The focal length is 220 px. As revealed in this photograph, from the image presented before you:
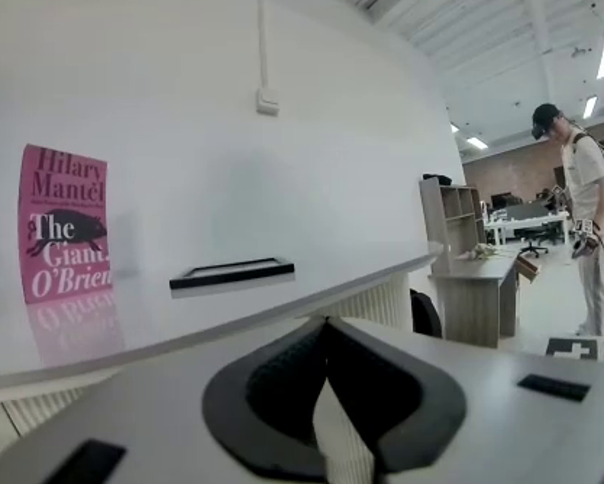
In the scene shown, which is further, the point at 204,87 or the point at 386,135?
the point at 386,135

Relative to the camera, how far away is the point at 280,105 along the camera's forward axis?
771mm

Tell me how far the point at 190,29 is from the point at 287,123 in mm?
565

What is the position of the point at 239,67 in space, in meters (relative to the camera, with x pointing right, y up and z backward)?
(-0.258, 0.671, -0.679)

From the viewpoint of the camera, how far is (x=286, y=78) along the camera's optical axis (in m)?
0.786

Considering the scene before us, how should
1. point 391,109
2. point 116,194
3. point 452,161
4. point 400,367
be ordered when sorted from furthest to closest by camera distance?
1. point 452,161
2. point 391,109
3. point 116,194
4. point 400,367

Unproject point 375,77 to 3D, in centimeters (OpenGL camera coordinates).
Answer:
(47.0, 105.3, -111.5)

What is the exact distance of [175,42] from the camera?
0.547 metres

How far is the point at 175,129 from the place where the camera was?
58.4 cm

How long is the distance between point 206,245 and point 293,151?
47.1cm

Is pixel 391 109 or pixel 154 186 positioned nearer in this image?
pixel 154 186

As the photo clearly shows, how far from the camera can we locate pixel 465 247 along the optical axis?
4.902 feet

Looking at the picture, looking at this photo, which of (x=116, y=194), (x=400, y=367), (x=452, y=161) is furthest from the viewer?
(x=452, y=161)

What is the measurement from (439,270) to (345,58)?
1.418 meters

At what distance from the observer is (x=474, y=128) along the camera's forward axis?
121.23 inches

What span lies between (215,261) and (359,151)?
32.33 inches

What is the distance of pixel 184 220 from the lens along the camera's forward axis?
0.606m

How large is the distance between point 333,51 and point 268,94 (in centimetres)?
60.8

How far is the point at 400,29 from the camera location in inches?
51.11

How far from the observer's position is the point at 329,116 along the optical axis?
898 millimetres

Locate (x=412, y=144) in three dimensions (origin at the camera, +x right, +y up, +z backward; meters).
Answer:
(0.739, 0.645, -1.259)

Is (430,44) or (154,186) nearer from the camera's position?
(154,186)

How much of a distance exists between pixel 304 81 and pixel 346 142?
34.9 centimetres
